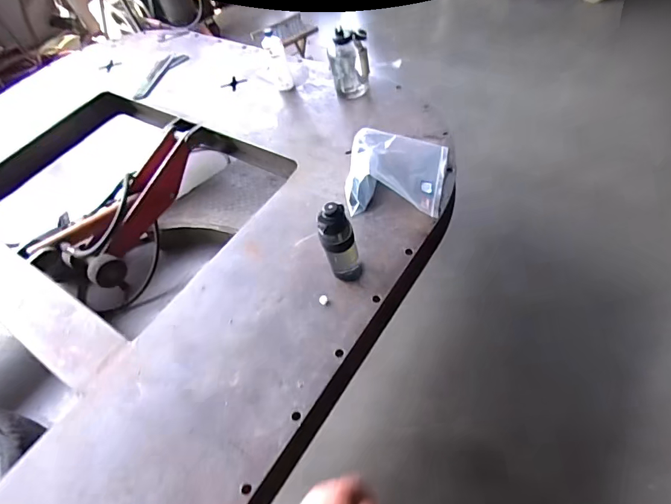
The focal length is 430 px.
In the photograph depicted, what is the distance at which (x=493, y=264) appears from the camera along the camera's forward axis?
1815 mm

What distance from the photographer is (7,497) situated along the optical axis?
92.0 centimetres

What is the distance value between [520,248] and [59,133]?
194.7cm

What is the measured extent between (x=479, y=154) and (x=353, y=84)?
704 mm

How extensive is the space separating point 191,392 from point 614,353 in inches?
60.27

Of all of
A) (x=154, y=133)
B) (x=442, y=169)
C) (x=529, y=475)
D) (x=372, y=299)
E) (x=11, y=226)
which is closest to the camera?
(x=372, y=299)

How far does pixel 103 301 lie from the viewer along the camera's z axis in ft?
5.993

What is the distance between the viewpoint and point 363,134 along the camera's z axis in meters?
1.252

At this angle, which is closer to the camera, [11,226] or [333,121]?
[333,121]

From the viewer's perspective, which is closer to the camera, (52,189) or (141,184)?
(141,184)

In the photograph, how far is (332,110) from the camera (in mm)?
1469

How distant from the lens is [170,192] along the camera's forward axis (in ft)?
5.249

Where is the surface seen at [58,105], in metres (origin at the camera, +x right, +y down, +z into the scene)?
(-1.112, -0.589, 1.800)

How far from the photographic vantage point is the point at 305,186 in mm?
1273

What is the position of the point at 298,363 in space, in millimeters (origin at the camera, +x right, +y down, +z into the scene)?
(-81, 252, 978)

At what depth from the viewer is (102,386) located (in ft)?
3.413

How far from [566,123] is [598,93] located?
0.601ft

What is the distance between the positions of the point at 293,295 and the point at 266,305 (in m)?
0.072

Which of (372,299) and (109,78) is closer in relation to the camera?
(372,299)

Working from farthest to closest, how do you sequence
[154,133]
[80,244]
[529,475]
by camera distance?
1. [154,133]
2. [80,244]
3. [529,475]

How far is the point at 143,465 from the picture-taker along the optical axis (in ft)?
2.968

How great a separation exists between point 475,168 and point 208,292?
4.117ft

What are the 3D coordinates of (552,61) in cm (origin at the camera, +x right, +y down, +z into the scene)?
(114.5, -100.3, 216.3)
